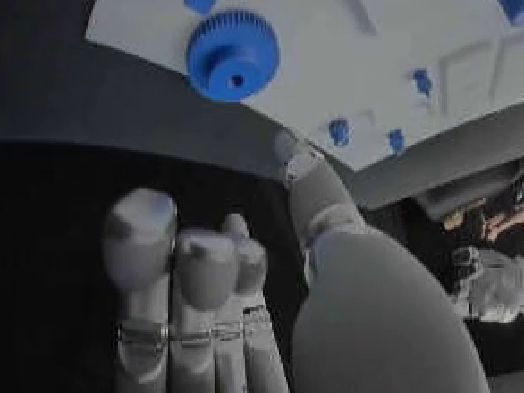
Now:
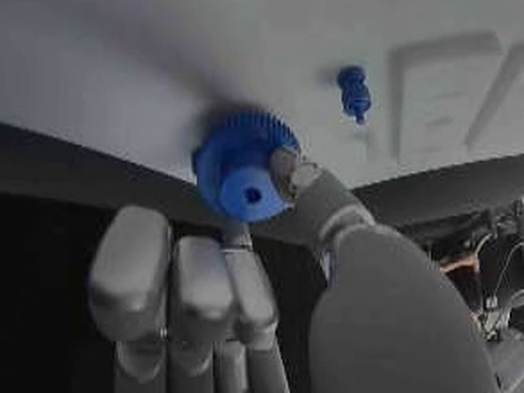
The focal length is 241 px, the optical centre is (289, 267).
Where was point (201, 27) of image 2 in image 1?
[360, 58]
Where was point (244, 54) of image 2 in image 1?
[374, 68]
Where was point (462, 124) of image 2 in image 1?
[483, 86]
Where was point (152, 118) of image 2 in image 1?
[318, 101]
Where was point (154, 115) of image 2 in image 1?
[320, 99]
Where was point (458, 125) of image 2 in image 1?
[481, 88]
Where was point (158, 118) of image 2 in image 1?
[321, 101]
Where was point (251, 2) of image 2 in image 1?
[383, 48]
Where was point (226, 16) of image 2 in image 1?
[372, 53]
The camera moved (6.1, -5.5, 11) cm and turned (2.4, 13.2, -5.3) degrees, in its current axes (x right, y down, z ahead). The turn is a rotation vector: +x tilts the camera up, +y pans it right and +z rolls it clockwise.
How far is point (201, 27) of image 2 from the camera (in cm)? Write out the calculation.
Same point in image 1: (360, 58)
Lens distortion: too large to triangulate
Depth by eye ≈ 6.6 cm
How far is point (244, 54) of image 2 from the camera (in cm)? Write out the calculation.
Same point in image 1: (374, 68)
Lens distortion: too large to triangulate
Depth by eye ≈ 8.3 cm
